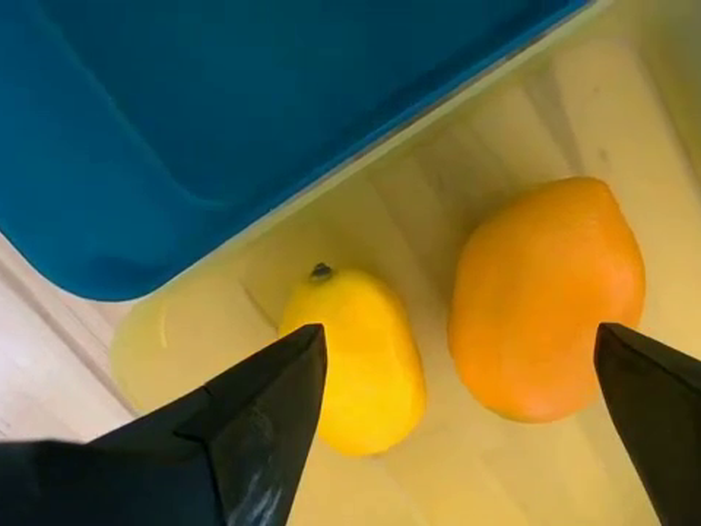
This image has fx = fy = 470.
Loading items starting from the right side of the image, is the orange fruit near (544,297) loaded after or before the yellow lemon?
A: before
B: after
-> A
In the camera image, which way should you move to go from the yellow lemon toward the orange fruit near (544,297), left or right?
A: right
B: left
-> A
